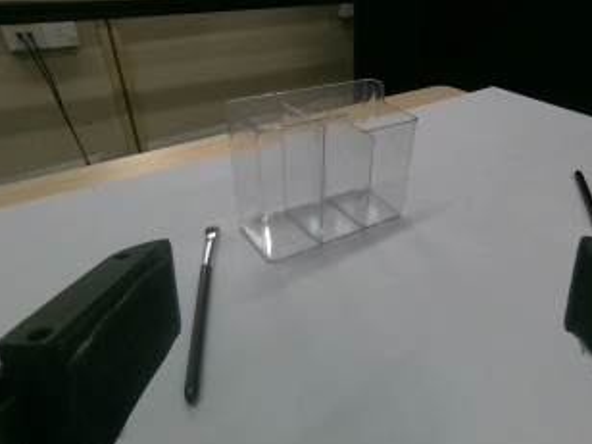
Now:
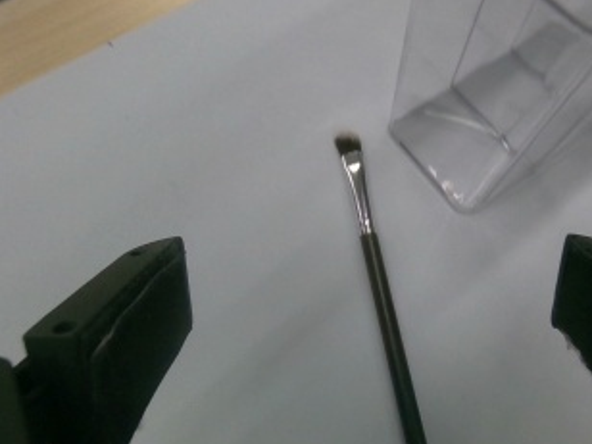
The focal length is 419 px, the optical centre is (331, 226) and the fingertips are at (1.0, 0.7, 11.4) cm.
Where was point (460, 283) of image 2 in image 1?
[257, 294]
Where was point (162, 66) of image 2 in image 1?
[118, 195]
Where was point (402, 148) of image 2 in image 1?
[244, 236]
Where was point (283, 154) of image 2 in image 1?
[171, 234]
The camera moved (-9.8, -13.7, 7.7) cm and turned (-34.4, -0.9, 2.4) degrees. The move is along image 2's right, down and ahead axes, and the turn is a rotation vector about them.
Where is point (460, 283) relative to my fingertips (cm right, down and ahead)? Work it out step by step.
Same point in image 1: (257, 294)
Lens distortion: small
Corrected for the turn = (257, 294) rotated by (34.4, 0.9, -2.4) degrees = (255, 33)
Disparity in y = 33 - 283 = -250 px
Pixels from centre = 33 - 226 = -193 px
Depth = (focal length * move down - pixels from centre * move ahead) / disparity = (419 * (-13.7) - (-193) * 7.7) / (-250) = (-5740.3 - (-1486.1)) / (-250) = -4254.2 / (-250) = 17.0 cm
Right of the camera = (x - centre x) * depth / focal length = (460 - 331) * 17.0 / 419 = 5.2 cm
Down from the camera = (y - centre y) * depth / focal length = (283 - 226) * 17.0 / 419 = 2.3 cm
Offset = (right, down, depth) - fingertips = (5.2, 2.3, 17.0) - (1.0, 0.7, 11.4) = (4.2, 1.6, 5.6) cm
If I closed now, would that point be between the fingertips? no
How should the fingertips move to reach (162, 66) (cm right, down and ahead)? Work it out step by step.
Same point in image 1: (118, 195)
Lens distortion: small
Corrected for the turn = (118, 195) rotated by (34.4, 0.9, -2.4) degrees = (64, -94)
Disparity in y = -94 - 66 = -160 px
Pixels from centre = -94 - 226 = -320 px
Depth = (focal length * move down - pixels from centre * move ahead) / disparity = (419 * (-13.7) - (-320) * 7.7) / (-160) = (-5740.3 - (-2464)) / (-160) = -3276.3 / (-160) = 20.5 cm
Right of the camera = (x - centre x) * depth / focal length = (162 - 331) * 20.5 / 419 = -8.3 cm
Down from the camera = (y - centre y) * depth / focal length = (66 - 226) * 20.5 / 419 = -7.8 cm
Offset = (right, down, depth) - fingertips = (-8.3, -7.8, 20.5) - (1.0, 0.7, 11.4) = (-9.3, -8.5, 9.1) cm
If I closed now, would that point be between the fingertips? no
